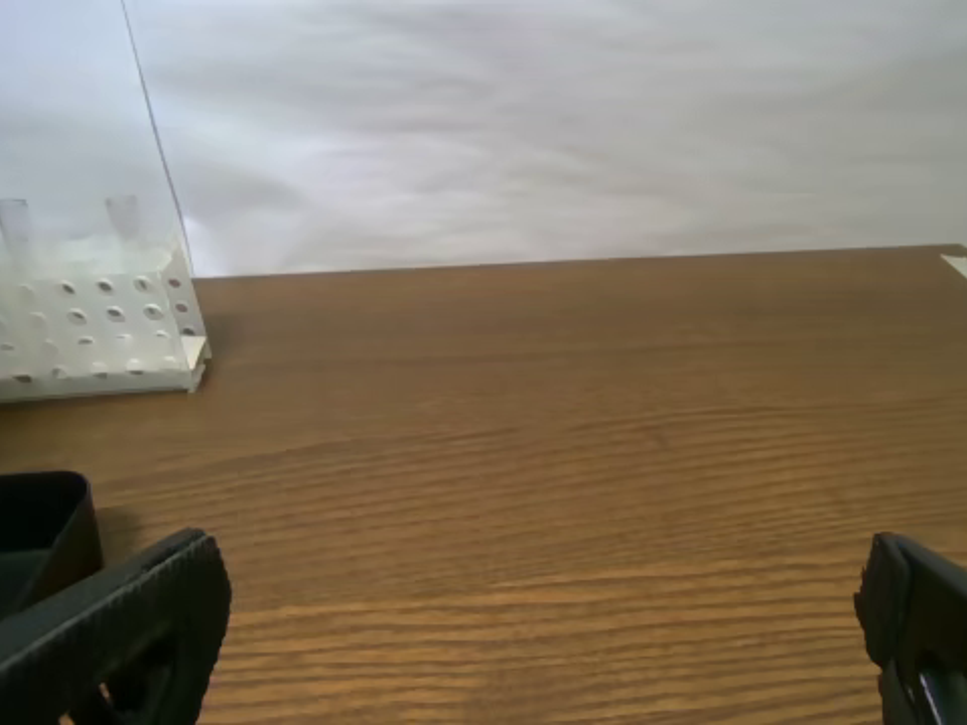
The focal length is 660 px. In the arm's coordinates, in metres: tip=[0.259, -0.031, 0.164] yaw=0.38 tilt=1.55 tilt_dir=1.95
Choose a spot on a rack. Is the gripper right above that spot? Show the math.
Rack: pixel (49, 331)
Spot straight below the gripper: below the picture
Gap right in the picture: about -0.310 m
Gap up in the picture: about 0.290 m
Picture right, in the arm's axes = (cos(yaw), sin(yaw)) = (cos(0.38), sin(0.38)) = (0.929, 0.371)
Picture up, in the arm's axes = (-sin(yaw), cos(yaw)) = (-0.371, 0.929)
Move = gap right * picture right + gap up * picture up = -0.310 * (0.929, 0.371) + 0.290 * (-0.371, 0.929) = (-0.396, 0.154) m
Goal = tip + move = (0.259, -0.031) + (-0.396, 0.154) = (-0.137, 0.123) m
Length of the move = sqrt((-0.396)^2 + 0.154^2) = 0.425 m
Lined up (within 0.02 m)? 0.425 >= 0.02, so no
